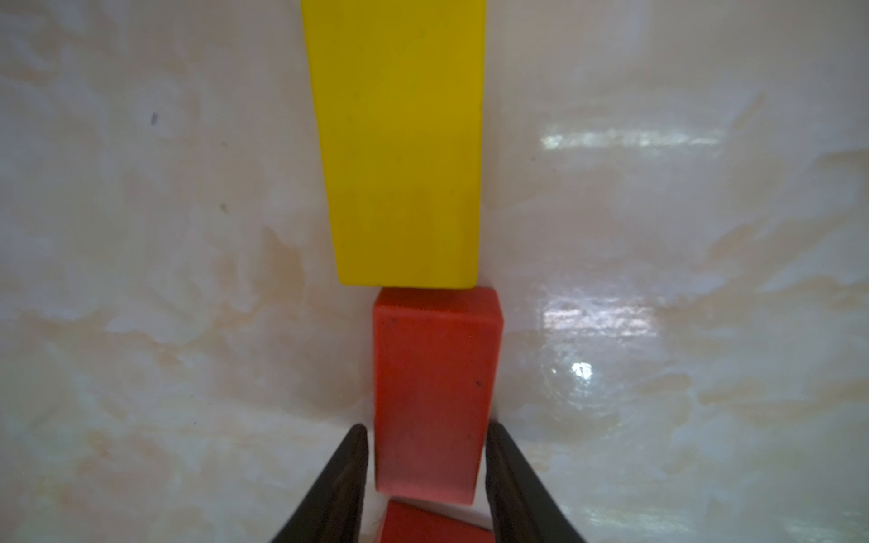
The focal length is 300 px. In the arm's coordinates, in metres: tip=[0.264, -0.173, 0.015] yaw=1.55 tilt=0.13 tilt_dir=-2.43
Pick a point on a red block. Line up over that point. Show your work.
Red block: at (435, 390)
Where the gripper would land: (430, 438)
Error right in the picture ≈ 0.001 m
Error up in the picture ≈ 0.026 m
Picture right, in the arm's axes = (cos(yaw), sin(yaw)) = (cos(1.55), sin(1.55)) = (0.021, 1.000)
Picture up, in the arm's axes = (-sin(yaw), cos(yaw)) = (-1.000, 0.021)
Move = error right × picture right + error up × picture up = 0.001 × (0.021, 1.000) + 0.026 × (-1.000, 0.021) = (-0.026, 0.002) m
Goal = tip + move = (0.264, -0.173) + (-0.026, 0.002) = (0.238, -0.171) m
Length of the move = √((-0.026)² + 0.002²) = 0.026 m
Lined up to begin with (within 0.02 m)? 0.026 ≥ 0.02, so no
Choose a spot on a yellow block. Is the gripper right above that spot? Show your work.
Yellow block: at (404, 141)
Where the gripper would land: (430, 438)
Error right in the picture ≈ -0.004 m
Error up in the picture ≈ 0.082 m
Picture right, in the arm's axes = (cos(yaw), sin(yaw)) = (cos(1.55), sin(1.55)) = (0.021, 1.000)
Picture up, in the arm's axes = (-sin(yaw), cos(yaw)) = (-1.000, 0.021)
Move = error right × picture right + error up × picture up = -0.004 × (0.021, 1.000) + 0.082 × (-1.000, 0.021) = (-0.082, -0.002) m
Goal = tip + move = (0.264, -0.173) + (-0.082, -0.002) = (0.182, -0.175) m
Length of the move = √((-0.082)² + (-0.002)²) = 0.082 m
Lined up (within 0.02 m)? 0.082 ≥ 0.02, so no
